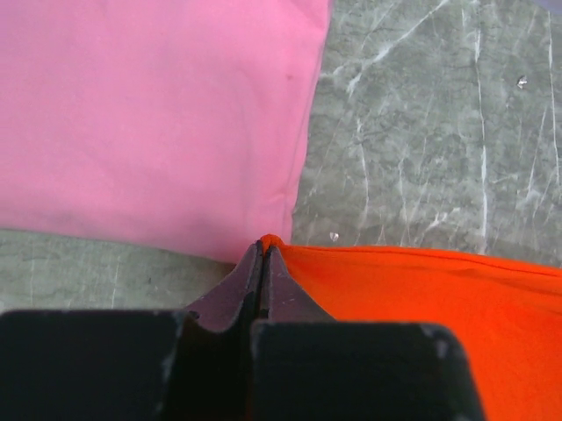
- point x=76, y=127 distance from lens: 17.3 centimetres
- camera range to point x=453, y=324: 27.8 centimetres
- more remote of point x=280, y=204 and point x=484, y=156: point x=484, y=156
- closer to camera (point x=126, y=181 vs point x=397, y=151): point x=126, y=181
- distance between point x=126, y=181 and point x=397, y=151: 20.2 centimetres
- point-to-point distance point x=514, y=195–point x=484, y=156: 4.9 centimetres
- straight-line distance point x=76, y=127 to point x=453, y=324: 29.8 centimetres
